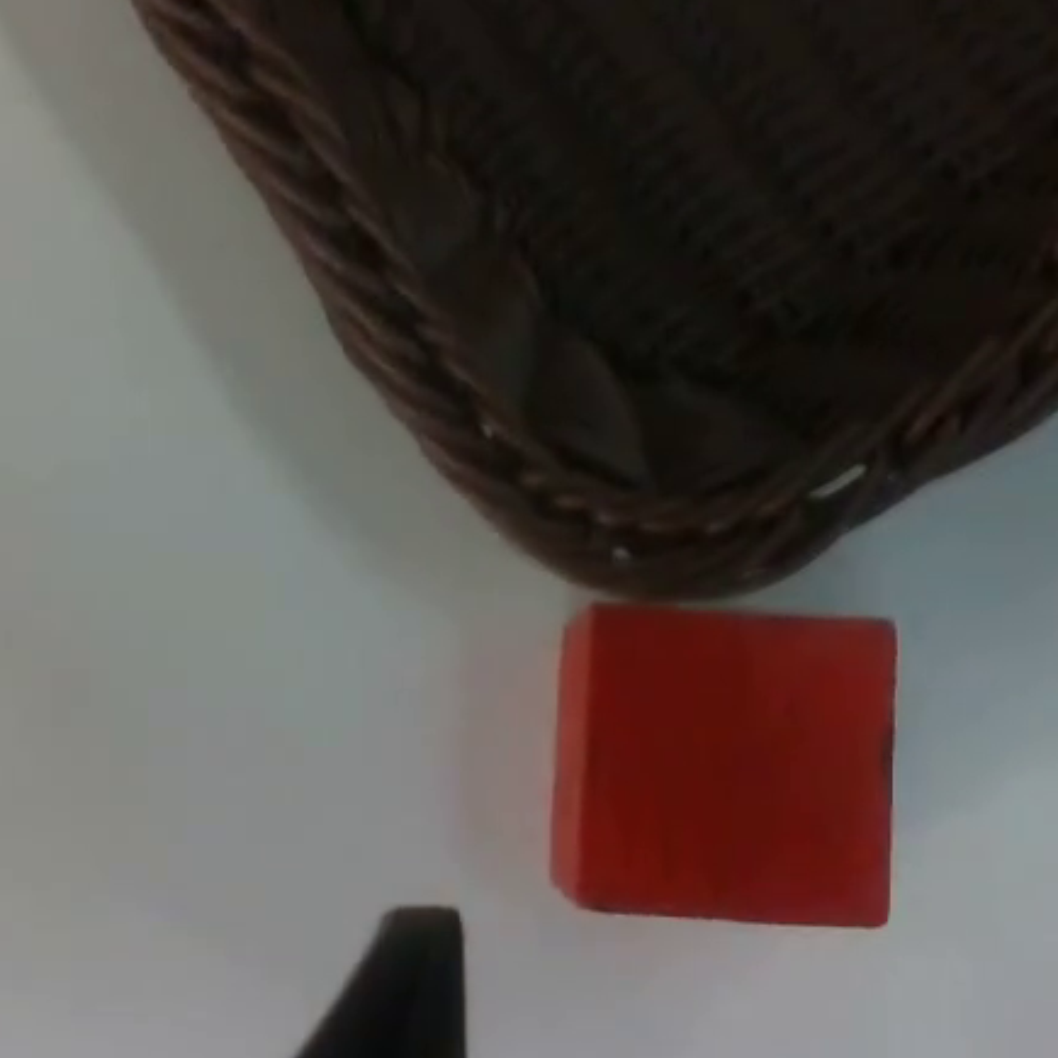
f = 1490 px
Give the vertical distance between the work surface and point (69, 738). Its height is 0.0 inches.
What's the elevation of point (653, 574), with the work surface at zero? Its height is 2.4 inches.
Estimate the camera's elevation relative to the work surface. The camera is at 10.9 inches.
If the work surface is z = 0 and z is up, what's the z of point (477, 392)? Its height is 2.5 inches.
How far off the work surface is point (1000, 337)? It's 2.4 inches up.
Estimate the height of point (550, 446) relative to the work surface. It's 2.5 inches up.
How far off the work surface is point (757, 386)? Its height is 0.8 inches.
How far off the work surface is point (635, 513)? It's 2.5 inches up.
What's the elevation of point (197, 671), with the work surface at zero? It's 0.0 inches up.
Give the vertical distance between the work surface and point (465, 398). It's 2.5 inches up.
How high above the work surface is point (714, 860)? It's 1.8 inches up.
